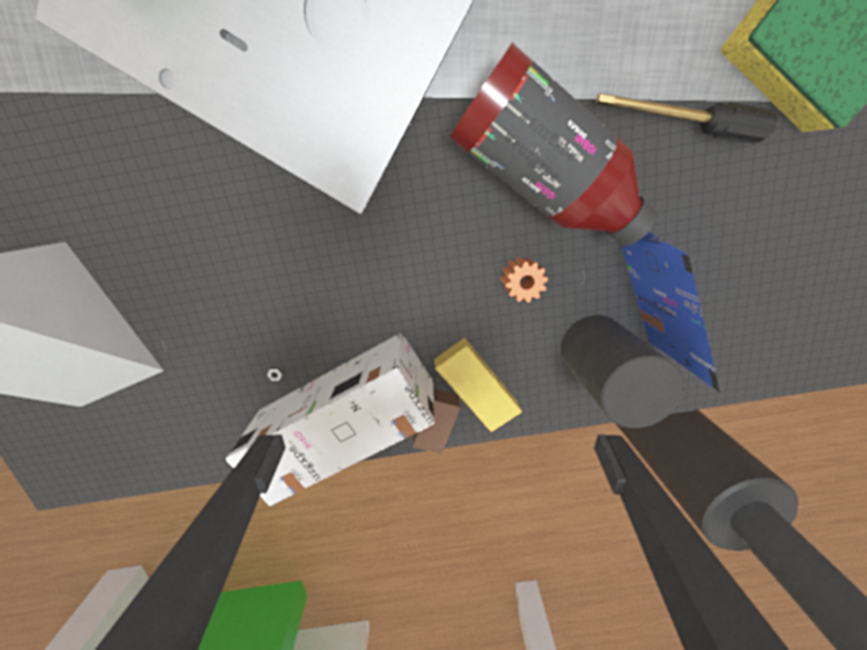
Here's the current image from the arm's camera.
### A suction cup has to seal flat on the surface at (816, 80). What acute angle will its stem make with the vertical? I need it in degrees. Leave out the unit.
0

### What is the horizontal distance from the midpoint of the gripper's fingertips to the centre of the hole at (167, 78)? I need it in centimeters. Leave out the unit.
21

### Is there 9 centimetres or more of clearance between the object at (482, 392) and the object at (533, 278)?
nope

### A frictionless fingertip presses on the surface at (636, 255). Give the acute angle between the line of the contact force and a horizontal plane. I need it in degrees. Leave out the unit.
0

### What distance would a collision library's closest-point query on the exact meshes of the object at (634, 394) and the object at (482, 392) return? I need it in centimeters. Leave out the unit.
5

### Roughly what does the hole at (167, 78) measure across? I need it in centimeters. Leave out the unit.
1

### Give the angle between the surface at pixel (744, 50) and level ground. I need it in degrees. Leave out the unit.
89

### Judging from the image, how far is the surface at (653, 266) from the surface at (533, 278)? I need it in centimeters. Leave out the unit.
8

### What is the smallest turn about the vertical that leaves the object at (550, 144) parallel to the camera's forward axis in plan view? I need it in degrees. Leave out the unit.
50

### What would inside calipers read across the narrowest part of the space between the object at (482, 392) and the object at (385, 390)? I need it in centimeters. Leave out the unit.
1

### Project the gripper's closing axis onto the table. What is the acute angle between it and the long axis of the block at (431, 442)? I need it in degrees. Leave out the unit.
71

